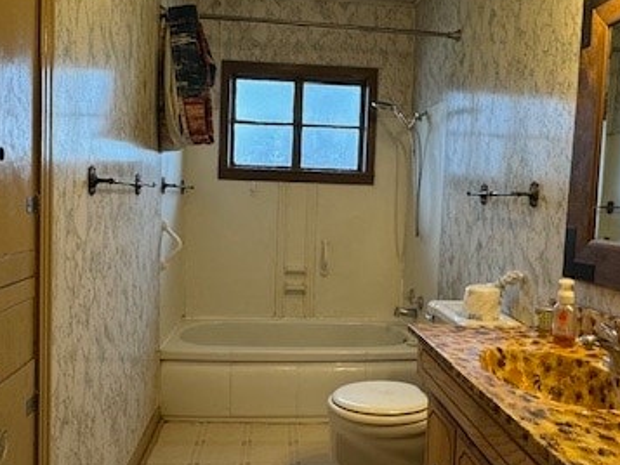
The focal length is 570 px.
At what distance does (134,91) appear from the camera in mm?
2386

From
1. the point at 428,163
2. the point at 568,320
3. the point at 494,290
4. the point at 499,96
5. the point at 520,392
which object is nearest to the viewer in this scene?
the point at 520,392

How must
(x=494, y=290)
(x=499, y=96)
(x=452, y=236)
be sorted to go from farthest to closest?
(x=452, y=236), (x=499, y=96), (x=494, y=290)

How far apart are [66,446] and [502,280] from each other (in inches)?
60.2

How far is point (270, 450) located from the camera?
282 cm

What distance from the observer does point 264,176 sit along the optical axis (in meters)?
3.91

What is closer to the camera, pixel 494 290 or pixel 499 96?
pixel 494 290

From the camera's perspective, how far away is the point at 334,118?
3.99m

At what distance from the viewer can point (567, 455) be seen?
0.93 m

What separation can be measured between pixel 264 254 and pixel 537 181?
223cm

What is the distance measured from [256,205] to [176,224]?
58 centimetres

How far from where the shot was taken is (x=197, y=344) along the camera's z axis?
137 inches

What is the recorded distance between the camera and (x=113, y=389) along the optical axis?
2.15m

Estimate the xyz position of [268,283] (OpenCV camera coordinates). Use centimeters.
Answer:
(-29, 36, 397)

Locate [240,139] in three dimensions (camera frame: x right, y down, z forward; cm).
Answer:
(-48, -64, 392)

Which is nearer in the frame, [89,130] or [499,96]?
[89,130]

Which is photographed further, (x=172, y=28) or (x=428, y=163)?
(x=428, y=163)

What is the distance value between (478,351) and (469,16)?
1932 millimetres

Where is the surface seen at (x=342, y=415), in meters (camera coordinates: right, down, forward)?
(0.13, 0.71, 2.20)

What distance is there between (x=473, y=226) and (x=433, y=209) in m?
0.69

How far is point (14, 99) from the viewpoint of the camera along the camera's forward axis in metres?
1.22

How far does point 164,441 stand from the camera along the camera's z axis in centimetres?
290

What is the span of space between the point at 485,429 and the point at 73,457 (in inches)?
46.8
